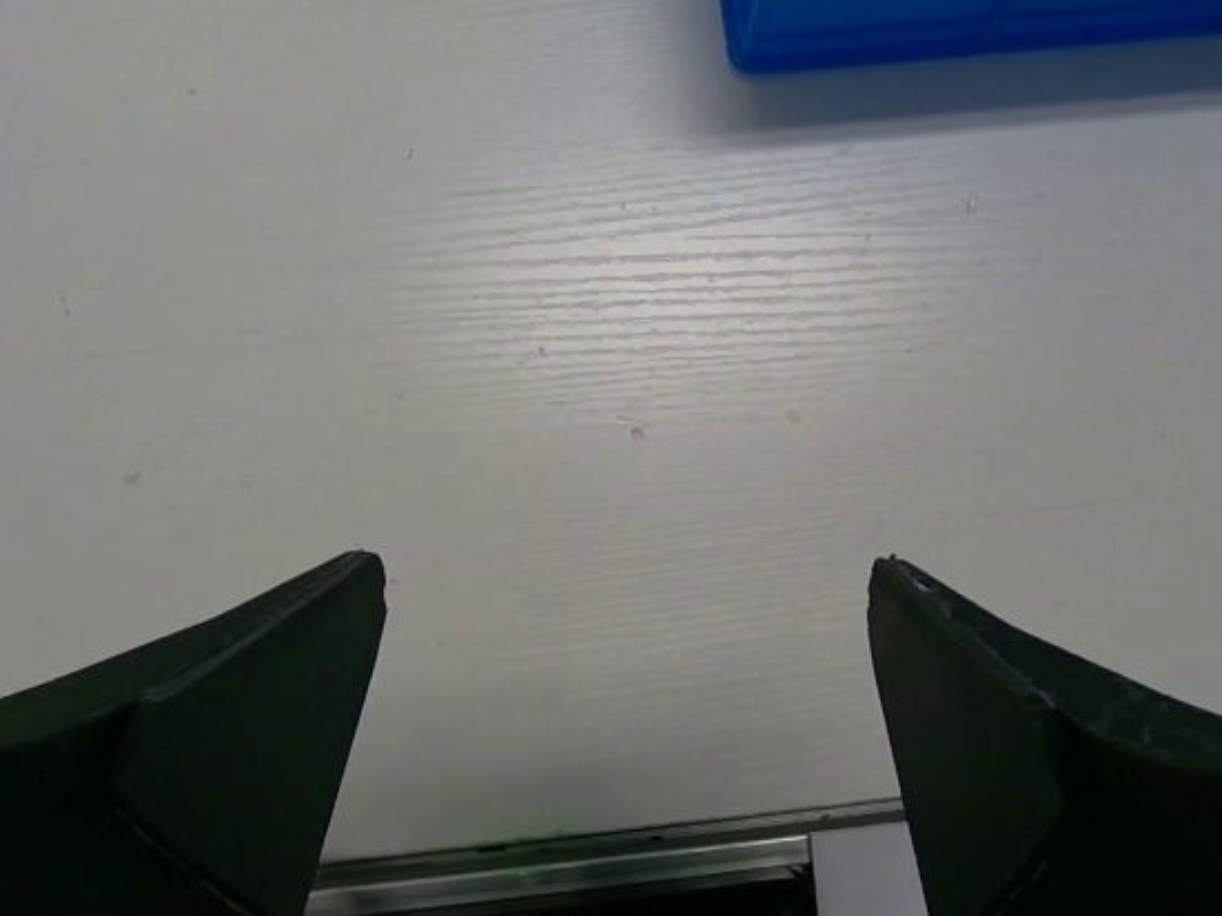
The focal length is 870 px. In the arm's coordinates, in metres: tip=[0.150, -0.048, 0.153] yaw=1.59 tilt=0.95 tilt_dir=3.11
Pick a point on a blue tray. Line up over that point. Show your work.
Blue tray: pixel (810, 1)
Spot straight below the gripper: (608, 552)
Gap right in the picture ≈ 0.059 m
Gap up in the picture ≈ 0.169 m
Picture right, in the arm's axes = (cos(yaw), sin(yaw)) = (cos(1.59), sin(1.59)) = (-0.019, 1.000)
Picture up, in the arm's axes = (-sin(yaw), cos(yaw)) = (-1.000, -0.019)
Move = gap right × picture right + gap up × picture up = 0.059 × (-0.019, 1.000) + 0.169 × (-1.000, -0.019) = (-0.170, 0.056) m
Target = tip + move = (0.150, -0.048) + (-0.170, 0.056) = (-0.020, 0.008) m
Distance to move = √((-0.170)² + 0.056²) = 0.179 m
Lined up already (within 0.02 m)? 0.179 ≥ 0.02, so no
